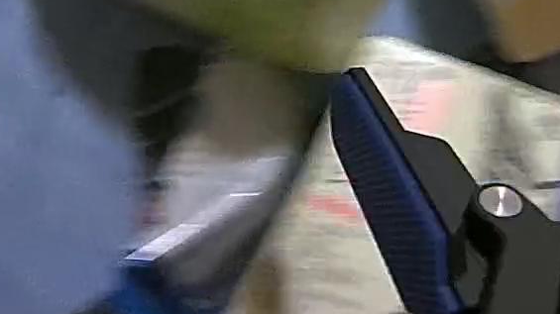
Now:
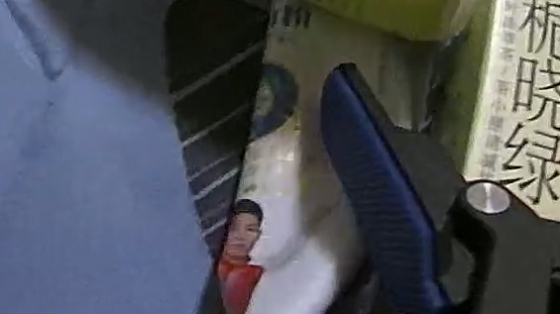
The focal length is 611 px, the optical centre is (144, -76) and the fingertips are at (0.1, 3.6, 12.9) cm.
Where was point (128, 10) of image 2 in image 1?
[114, 54]
